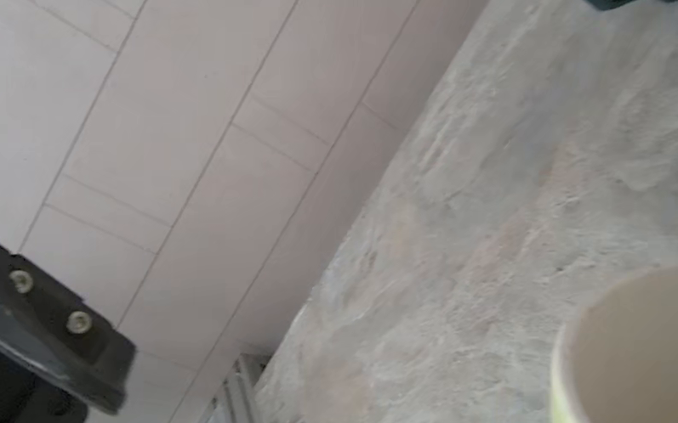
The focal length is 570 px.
Depth reading at the point at <180, 358> in mm?
Answer:
756 mm
Between the point at <565, 118> and the point at <279, 416>, which is nearer the lens?
Answer:
the point at <565, 118>
Which one is less deep in the scene, the point at <554, 418> or the point at <150, 256>?
Answer:
the point at <554, 418>
In this picture, how far from the camera is the point at <313, 88> in mm?
Answer:
682 mm
